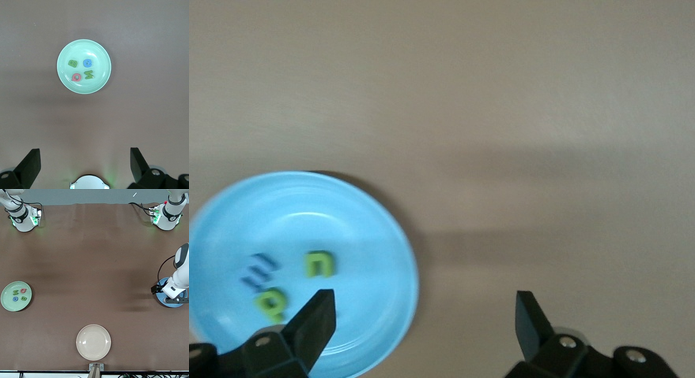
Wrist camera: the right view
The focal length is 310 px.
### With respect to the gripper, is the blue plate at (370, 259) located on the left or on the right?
left

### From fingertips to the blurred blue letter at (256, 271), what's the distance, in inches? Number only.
7.6

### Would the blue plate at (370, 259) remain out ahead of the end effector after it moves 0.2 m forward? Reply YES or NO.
NO

